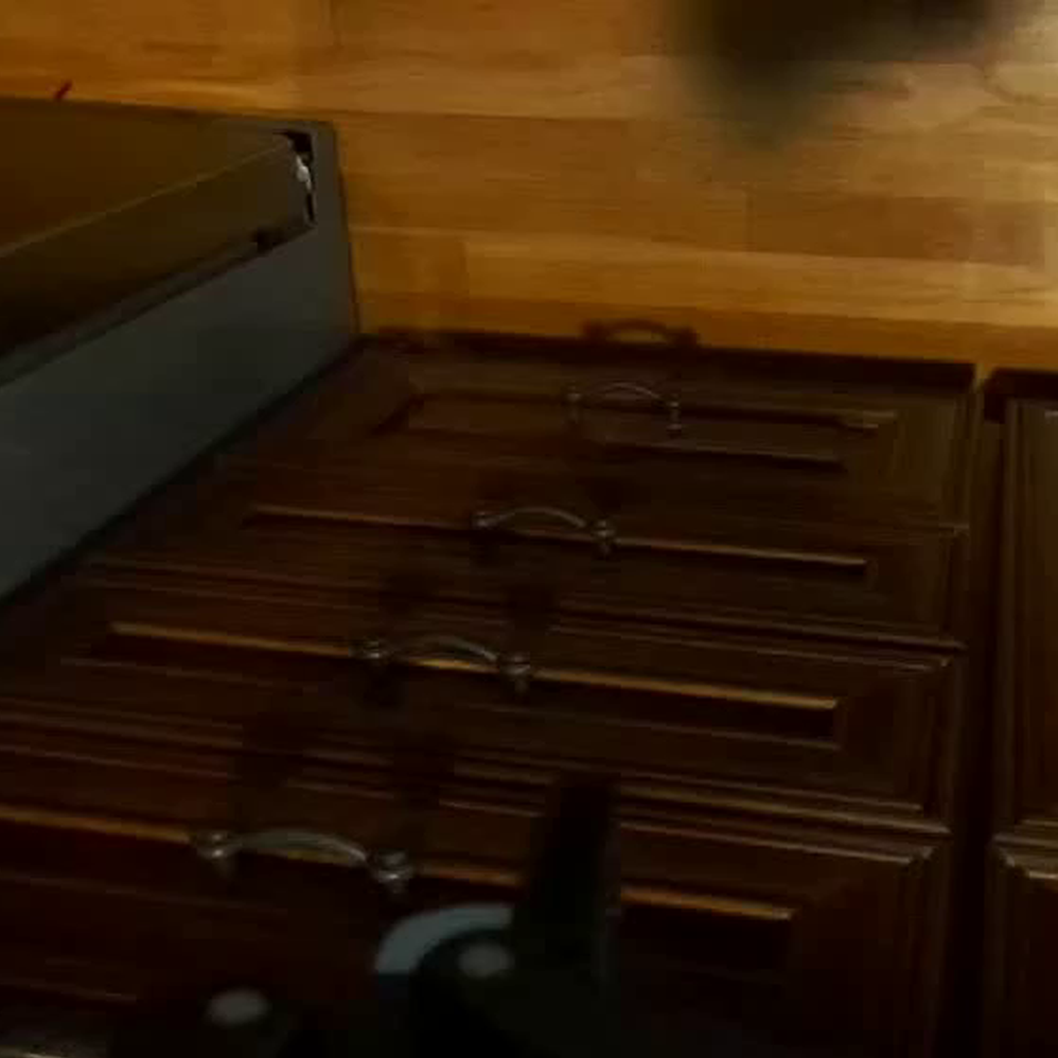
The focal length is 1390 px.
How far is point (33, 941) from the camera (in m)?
0.530
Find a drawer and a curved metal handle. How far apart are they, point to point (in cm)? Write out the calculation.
Drawer: at (279, 674), depth ≈ 70.9 cm
Curved metal handle: at (379, 650), depth ≈ 72.1 cm
Difference across the image ≈ 5.0 cm
Depth difference = 72.1 − 70.9 = 1.2 cm
Distance = √(difference across the image² + depth difference²) = √(5.0² + 1.2²) = 5.1 cm
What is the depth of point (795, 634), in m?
0.756
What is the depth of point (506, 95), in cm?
117.2
